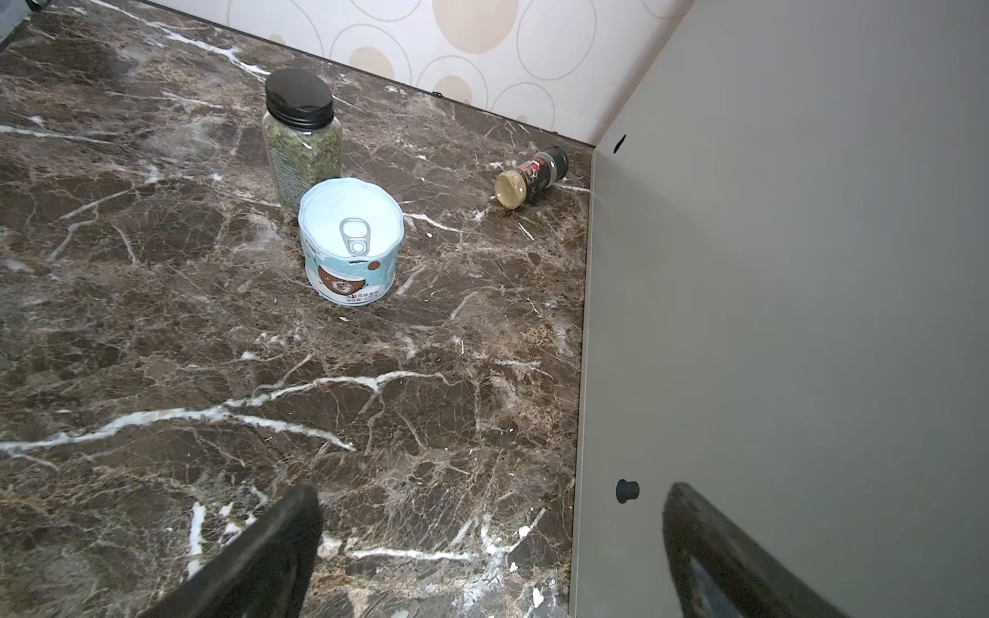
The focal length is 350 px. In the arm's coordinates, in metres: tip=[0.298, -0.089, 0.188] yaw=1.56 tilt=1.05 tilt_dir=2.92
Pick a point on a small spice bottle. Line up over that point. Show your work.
Small spice bottle: at (300, 125)
Where the gripper would land: (397, 525)
Gap right in the picture ~ -0.106 m
Gap up in the picture ~ 0.225 m
Picture right, in the arm's axes = (cos(yaw), sin(yaw)) = (cos(1.56), sin(1.56)) = (0.011, 1.000)
Picture up, in the arm's axes = (-sin(yaw), cos(yaw)) = (-1.000, 0.011)
Move = gap right * picture right + gap up * picture up = -0.106 * (0.011, 1.000) + 0.225 * (-1.000, 0.011) = (-0.226, -0.104) m
New position = tip + move = (0.298, -0.089) + (-0.226, -0.104) = (0.072, -0.193) m
Distance to move = sqrt((-0.226)**2 + (-0.104)**2) = 0.249 m
Lined up to begin with (within 0.02 m)? 0.249 >= 0.02, so no
